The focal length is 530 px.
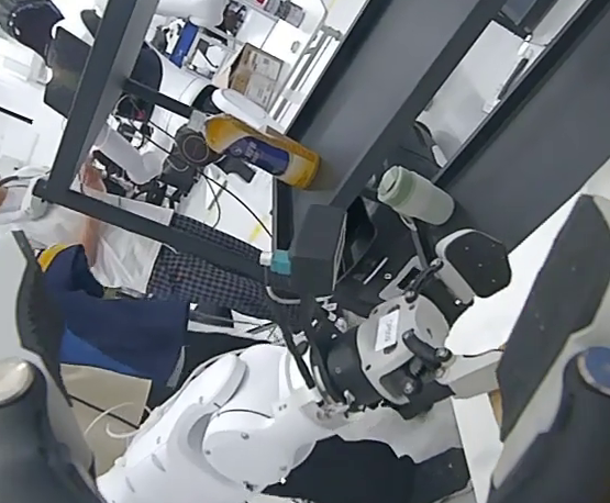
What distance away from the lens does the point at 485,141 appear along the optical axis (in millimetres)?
1016

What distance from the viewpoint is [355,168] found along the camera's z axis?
2.184 ft

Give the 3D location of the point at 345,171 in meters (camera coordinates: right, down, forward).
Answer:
(0.050, -0.095, 0.693)

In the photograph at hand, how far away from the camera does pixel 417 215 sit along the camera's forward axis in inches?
40.66

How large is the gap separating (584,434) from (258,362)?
39.5cm

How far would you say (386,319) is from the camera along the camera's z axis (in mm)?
399

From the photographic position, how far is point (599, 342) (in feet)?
0.259

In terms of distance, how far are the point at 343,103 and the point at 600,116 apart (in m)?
0.401

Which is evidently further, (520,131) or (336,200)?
(520,131)

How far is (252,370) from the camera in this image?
0.453 metres

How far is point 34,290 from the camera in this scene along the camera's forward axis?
0.099 metres

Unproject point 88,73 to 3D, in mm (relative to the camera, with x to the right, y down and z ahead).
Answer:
(-244, -191, 575)

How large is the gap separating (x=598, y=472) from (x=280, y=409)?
368 millimetres

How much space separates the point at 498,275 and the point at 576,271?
0.332 m

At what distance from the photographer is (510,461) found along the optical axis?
8.0cm

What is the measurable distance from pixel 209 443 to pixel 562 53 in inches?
33.82

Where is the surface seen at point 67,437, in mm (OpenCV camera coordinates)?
(-34, 27, 81)

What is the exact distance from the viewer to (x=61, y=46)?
1.335 metres

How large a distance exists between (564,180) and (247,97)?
108.9cm
